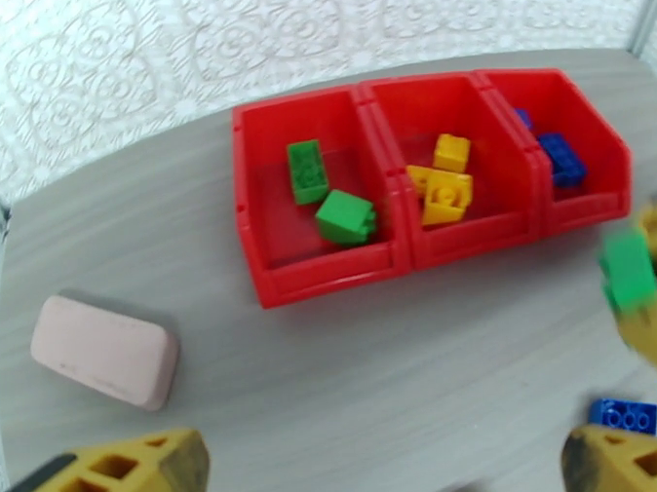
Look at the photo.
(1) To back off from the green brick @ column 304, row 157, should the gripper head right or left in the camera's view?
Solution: Right
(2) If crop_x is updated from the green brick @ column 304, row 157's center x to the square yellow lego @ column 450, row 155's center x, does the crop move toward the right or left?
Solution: Right
